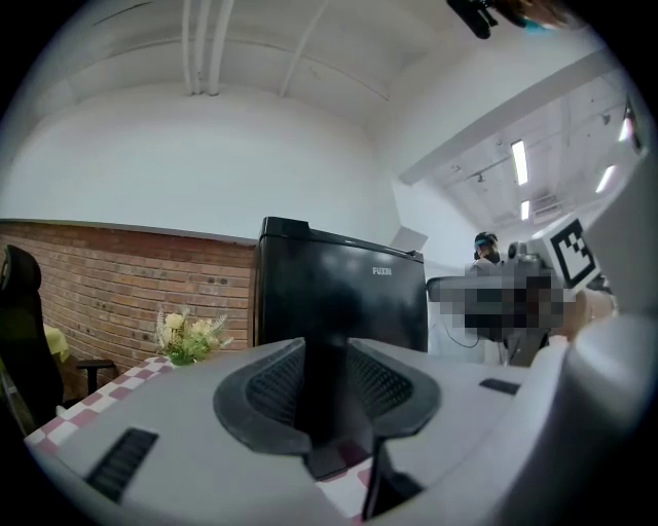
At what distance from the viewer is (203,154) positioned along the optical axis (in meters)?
0.723

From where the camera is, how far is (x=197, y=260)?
73.5 centimetres

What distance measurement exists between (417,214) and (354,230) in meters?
0.637

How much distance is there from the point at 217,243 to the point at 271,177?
54.8cm

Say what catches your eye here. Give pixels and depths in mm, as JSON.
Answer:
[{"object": "fridge", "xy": [338, 297], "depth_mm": 231}, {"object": "flowers", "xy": [191, 336], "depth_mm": 259}]

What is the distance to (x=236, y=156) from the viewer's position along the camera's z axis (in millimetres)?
831

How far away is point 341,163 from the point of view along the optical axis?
1.247 metres

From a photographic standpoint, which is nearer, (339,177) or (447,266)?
(339,177)

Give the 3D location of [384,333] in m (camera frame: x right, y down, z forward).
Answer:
(0.103, 0.134, 0.265)

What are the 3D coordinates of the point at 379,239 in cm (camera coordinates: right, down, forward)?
(42.6, -18.1, 124.3)

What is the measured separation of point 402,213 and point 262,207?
3.272ft

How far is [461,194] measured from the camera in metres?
2.491

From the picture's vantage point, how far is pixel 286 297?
0.195 m

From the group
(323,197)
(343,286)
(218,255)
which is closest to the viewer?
(343,286)

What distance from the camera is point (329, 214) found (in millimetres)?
1062

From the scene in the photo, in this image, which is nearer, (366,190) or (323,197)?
(323,197)

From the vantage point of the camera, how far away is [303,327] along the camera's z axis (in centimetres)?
19.7

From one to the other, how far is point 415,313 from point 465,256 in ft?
9.370
